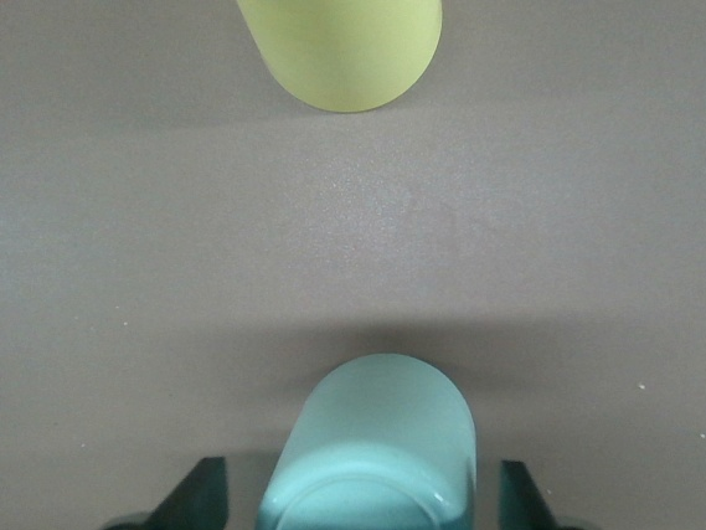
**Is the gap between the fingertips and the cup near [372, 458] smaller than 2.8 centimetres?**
No

